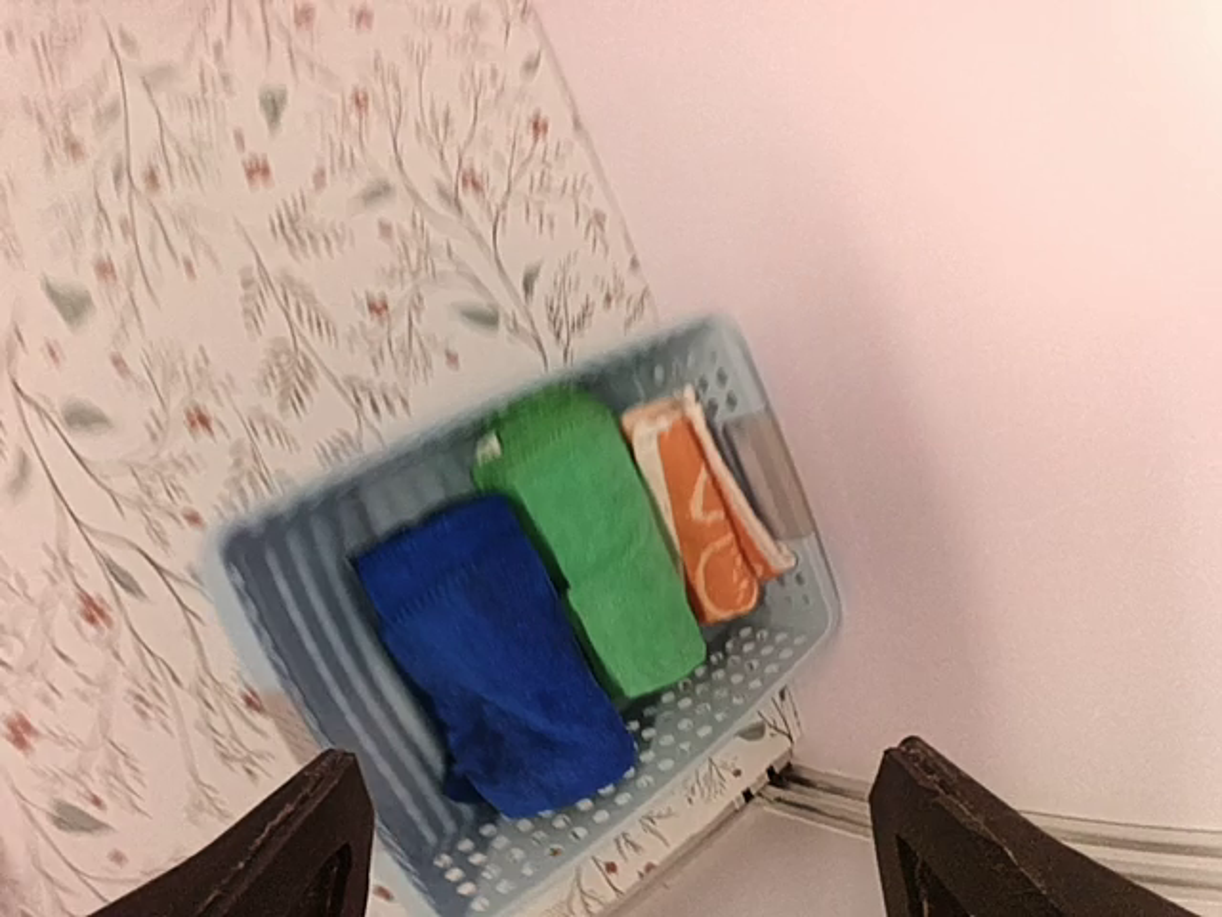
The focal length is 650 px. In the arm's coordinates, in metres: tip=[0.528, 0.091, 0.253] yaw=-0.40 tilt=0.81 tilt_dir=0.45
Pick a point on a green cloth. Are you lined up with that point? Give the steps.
Green cloth: at (562, 467)
Going straight down, the gripper lands at: (336, 625)
Gap right in the image ≈ 0.100 m
Gap up in the image ≈ 0.078 m
Image right, in the arm's axes = (cos(yaw), sin(yaw)) = (cos(-0.40), sin(-0.40)) = (0.921, -0.389)
Image up, in the arm's axes = (-sin(yaw), cos(yaw)) = (0.389, 0.921)
Move = gap right × image right + gap up × image up = 0.100 × (0.921, -0.389) + 0.078 × (0.389, 0.921) = (0.122, 0.033) m
New position = tip + move = (0.528, 0.091) + (0.122, 0.033) = (0.650, 0.124) m
Distance to move = √(0.122² + 0.033²) = 0.126 m
Lined up (within 0.02 m)? 0.126 ≥ 0.02, so no
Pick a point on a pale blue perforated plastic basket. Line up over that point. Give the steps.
Pale blue perforated plastic basket: at (287, 591)
Going straight down, the gripper lands at: (336, 625)
Gap right in the image ≈ -0.024 m
Gap up in the image ≈ 0.017 m
Image right, in the arm's axes = (cos(yaw), sin(yaw)) = (cos(-0.40), sin(-0.40)) = (0.921, -0.389)
Image up, in the arm's axes = (-sin(yaw), cos(yaw)) = (0.389, 0.921)
Move = gap right × image right + gap up × image up = -0.024 × (0.921, -0.389) + 0.017 × (0.389, 0.921) = (-0.015, 0.025) m
New position = tip + move = (0.528, 0.091) + (-0.015, 0.025) = (0.513, 0.116) m
Distance to move = √((-0.015)² + 0.025²) = 0.029 m
Lined up before moving (within 0.02 m)? 0.029 ≥ 0.02, so no
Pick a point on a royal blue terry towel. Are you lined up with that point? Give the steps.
Royal blue terry towel: at (472, 625)
Going straight down, the gripper lands at: (336, 625)
Gap right in the image ≈ 0.051 m
Gap up in the image ≈ 0.004 m
Image right, in the arm's axes = (cos(yaw), sin(yaw)) = (cos(-0.40), sin(-0.40)) = (0.921, -0.389)
Image up, in the arm's axes = (-sin(yaw), cos(yaw)) = (0.389, 0.921)
Move = gap right × image right + gap up × image up = 0.051 × (0.921, -0.389) + 0.004 × (0.389, 0.921) = (0.049, -0.016) m
New position = tip + move = (0.528, 0.091) + (0.049, -0.016) = (0.577, 0.075) m
Distance to move = √(0.049² + (-0.016)²) = 0.052 m
Lined up (within 0.02 m)? 0.052 ≥ 0.02, so no
